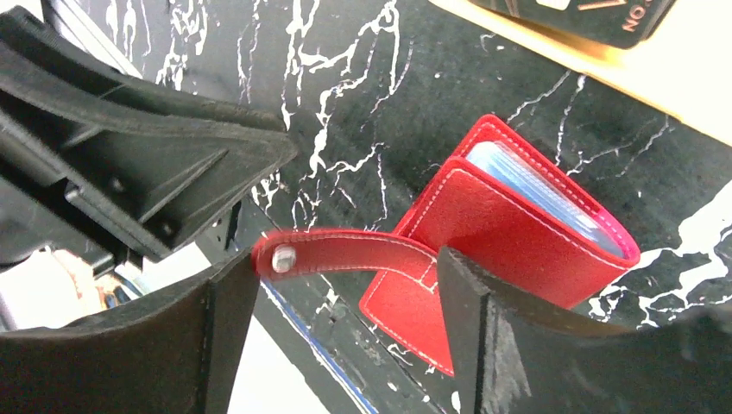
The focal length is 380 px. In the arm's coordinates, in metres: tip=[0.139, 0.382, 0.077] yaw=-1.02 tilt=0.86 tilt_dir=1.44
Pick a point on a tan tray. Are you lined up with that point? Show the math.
Tan tray: at (672, 72)
Going straight down, the gripper lands at: (430, 211)
Error right in the image ≈ 0.085 m
Error up in the image ≈ 0.069 m
Image right, in the arm's axes = (cos(yaw), sin(yaw)) = (cos(-1.02), sin(-1.02)) = (0.523, -0.852)
Image up, in the arm's axes = (-sin(yaw), cos(yaw)) = (0.852, 0.523)
Move = error right · image right + error up · image up = 0.085 · (0.523, -0.852) + 0.069 · (0.852, 0.523) = (0.103, -0.036) m
New position = tip + move = (0.139, 0.382) + (0.103, -0.036) = (0.242, 0.346) m
Distance to move = √(0.103² + (-0.036)²) = 0.109 m
Lined up (within 0.02 m)? 0.109 ≥ 0.02, so no
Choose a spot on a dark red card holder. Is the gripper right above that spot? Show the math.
Dark red card holder: at (469, 215)
Going straight down, the gripper lands at: (430, 211)
Error right in the image ≈ 0.038 m
Error up in the image ≈ 0.019 m
Image right, in the arm's axes = (cos(yaw), sin(yaw)) = (cos(-1.02), sin(-1.02)) = (0.523, -0.852)
Image up, in the arm's axes = (-sin(yaw), cos(yaw)) = (0.852, 0.523)
Move = error right · image right + error up · image up = 0.038 · (0.523, -0.852) + 0.019 · (0.852, 0.523) = (0.036, -0.022) m
New position = tip + move = (0.139, 0.382) + (0.036, -0.022) = (0.175, 0.360) m
Distance to move = √(0.036² + (-0.022)²) = 0.042 m
Lined up (within 0.02 m)? 0.042 ≥ 0.02, so no
